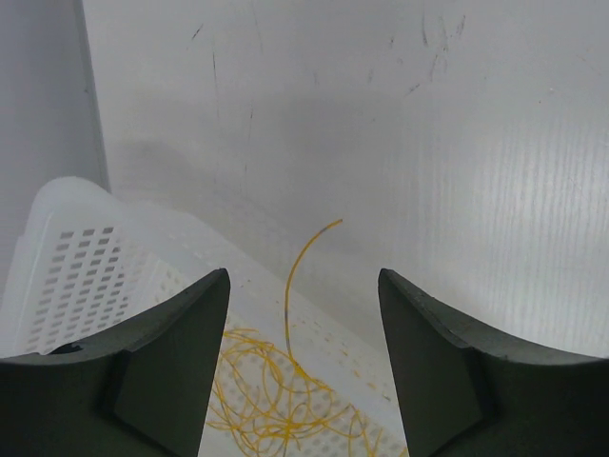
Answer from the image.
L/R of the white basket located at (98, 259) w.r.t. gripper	left
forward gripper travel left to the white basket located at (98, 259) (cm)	8.0
